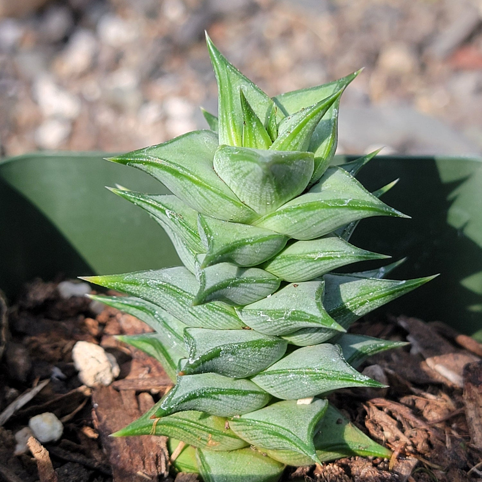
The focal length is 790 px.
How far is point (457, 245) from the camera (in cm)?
15.1
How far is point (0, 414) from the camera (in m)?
0.129
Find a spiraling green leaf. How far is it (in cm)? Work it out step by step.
Pixel: (172, 296)
Opposite edges: (84, 277), (243, 325)
Apparent span = √((243 - 84)² + (325 - 277)²) = 166 px
Actual span ≈ 2.3 cm
Distance = focal length · actual span / apparent span = 790 · 2.3 / 166 = 10.9 cm
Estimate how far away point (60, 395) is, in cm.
13.4
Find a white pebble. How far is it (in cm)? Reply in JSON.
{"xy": [94, 364], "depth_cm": 13.7}
